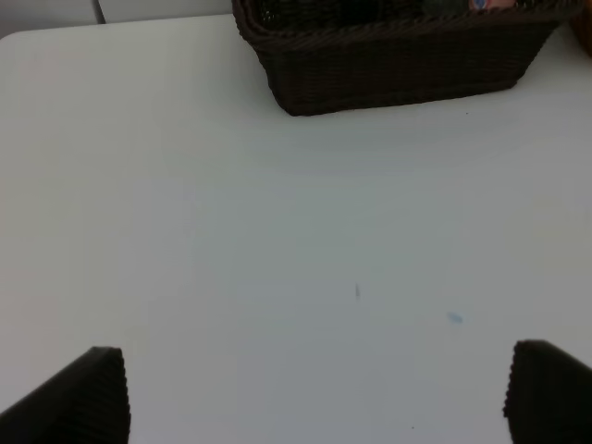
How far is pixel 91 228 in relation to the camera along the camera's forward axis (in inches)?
18.37

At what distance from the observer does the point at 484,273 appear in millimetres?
435

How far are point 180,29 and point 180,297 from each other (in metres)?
0.330

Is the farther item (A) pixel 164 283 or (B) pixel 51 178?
(B) pixel 51 178

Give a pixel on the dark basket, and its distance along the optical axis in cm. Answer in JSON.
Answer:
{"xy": [398, 65], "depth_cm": 49.4}

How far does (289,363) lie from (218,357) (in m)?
0.050

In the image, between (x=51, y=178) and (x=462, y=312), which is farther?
(x=51, y=178)

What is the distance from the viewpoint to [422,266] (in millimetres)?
439

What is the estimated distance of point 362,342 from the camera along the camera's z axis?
0.404m

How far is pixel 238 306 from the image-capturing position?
423 mm

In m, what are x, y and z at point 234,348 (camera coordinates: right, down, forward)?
(-0.043, 0.092, 0.403)

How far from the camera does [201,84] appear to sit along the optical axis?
1.856 feet

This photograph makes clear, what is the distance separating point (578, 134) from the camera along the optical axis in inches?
20.32

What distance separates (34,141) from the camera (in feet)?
1.719

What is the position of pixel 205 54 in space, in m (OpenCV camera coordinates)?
(-0.093, -0.173, 0.593)

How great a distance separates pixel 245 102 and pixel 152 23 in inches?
6.54

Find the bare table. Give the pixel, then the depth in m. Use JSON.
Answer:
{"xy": [277, 260], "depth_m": 0.445}

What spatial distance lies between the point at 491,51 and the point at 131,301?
1.209ft
